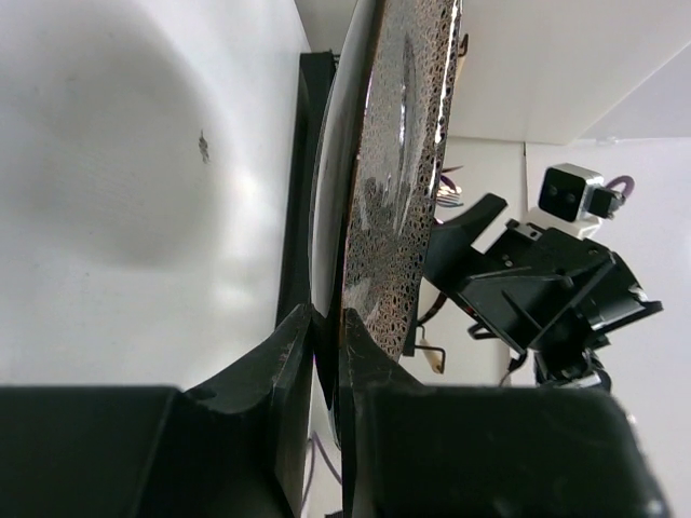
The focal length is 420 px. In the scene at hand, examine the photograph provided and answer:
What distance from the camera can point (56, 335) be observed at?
18.5 cm

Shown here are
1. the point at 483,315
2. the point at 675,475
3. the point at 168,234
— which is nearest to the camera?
the point at 168,234

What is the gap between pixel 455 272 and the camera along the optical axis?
1.238ft

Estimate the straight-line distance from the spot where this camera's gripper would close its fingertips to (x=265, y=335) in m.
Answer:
0.381

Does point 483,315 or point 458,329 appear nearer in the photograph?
point 483,315

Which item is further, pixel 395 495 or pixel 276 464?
pixel 276 464

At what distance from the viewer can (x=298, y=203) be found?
0.576 m

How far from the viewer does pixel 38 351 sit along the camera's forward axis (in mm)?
175

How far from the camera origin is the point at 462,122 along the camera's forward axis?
0.922 metres

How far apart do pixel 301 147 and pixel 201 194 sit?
30.6cm

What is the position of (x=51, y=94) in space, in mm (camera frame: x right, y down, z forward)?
(-120, -71, 172)

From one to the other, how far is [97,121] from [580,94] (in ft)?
2.660

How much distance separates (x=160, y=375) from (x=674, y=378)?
0.998 meters

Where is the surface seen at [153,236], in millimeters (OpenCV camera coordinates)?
(-115, -18, 258)

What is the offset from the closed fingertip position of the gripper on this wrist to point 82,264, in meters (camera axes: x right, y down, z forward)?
(-0.117, -0.017, 0.048)

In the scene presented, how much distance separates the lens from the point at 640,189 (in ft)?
2.969

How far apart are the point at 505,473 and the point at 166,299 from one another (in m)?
0.279

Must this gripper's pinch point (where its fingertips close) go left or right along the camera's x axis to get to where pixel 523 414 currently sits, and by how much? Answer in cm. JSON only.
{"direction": "right", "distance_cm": 2.0}

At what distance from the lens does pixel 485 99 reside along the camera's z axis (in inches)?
31.75

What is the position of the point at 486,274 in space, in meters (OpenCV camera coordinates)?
(0.098, 0.006, 0.284)

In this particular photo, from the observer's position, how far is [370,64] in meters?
0.103

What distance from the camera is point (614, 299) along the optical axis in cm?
37.3

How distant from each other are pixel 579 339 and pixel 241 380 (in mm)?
411

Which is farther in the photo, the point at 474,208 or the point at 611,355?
the point at 611,355

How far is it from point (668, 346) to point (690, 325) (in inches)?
2.47

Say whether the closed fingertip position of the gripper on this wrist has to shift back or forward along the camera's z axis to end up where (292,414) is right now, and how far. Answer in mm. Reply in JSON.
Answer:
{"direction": "back", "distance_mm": 58}

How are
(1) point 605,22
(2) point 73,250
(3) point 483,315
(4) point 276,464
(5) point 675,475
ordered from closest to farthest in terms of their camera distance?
1. (4) point 276,464
2. (2) point 73,250
3. (3) point 483,315
4. (1) point 605,22
5. (5) point 675,475
